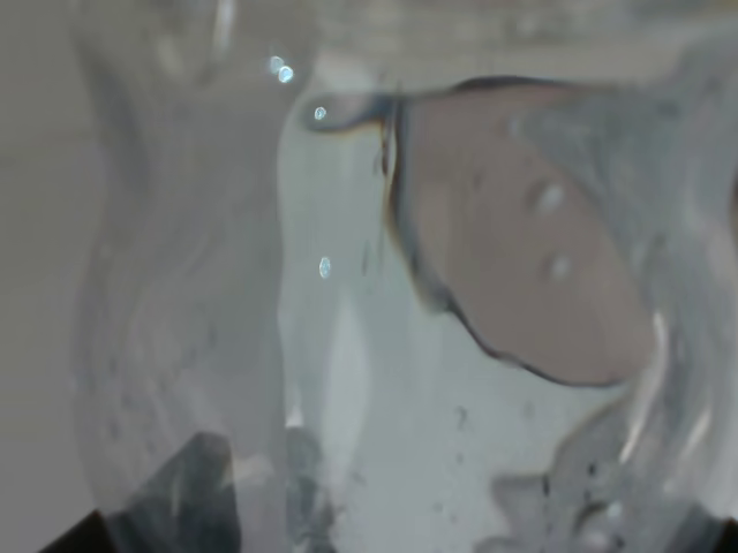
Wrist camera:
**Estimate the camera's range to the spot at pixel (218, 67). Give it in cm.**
Roughly 27.2cm from the viewpoint.

